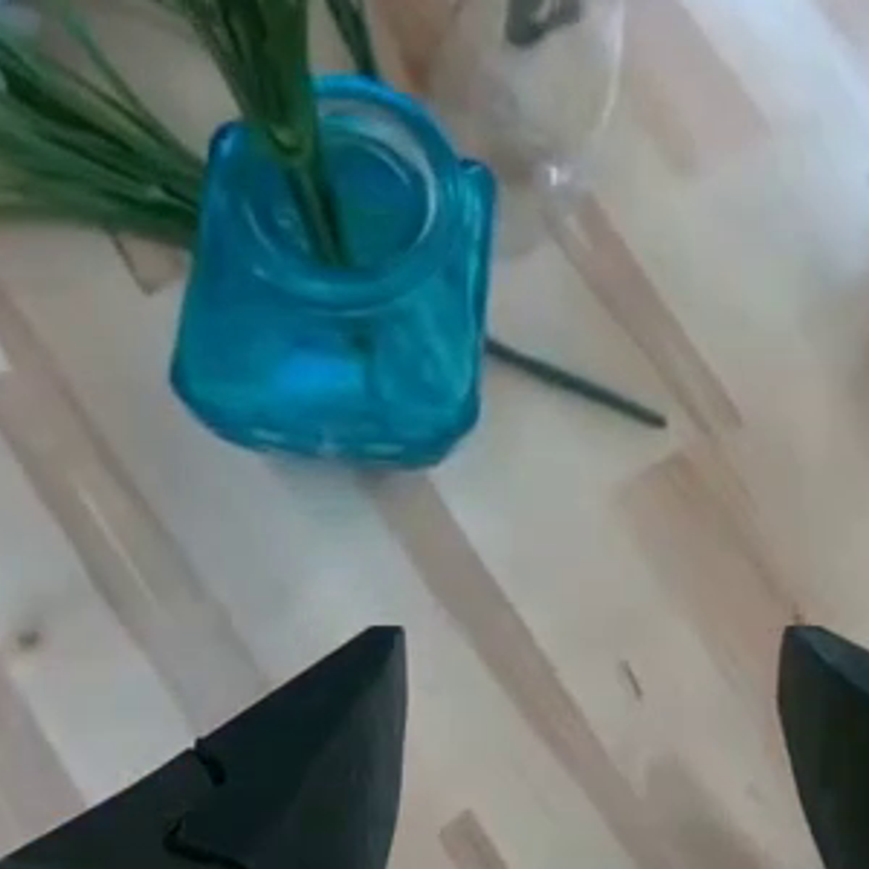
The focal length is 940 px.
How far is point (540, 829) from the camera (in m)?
0.28
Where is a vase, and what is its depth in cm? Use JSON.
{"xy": [331, 349], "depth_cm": 20.0}
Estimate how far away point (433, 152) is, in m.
0.18
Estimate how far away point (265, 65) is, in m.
0.16
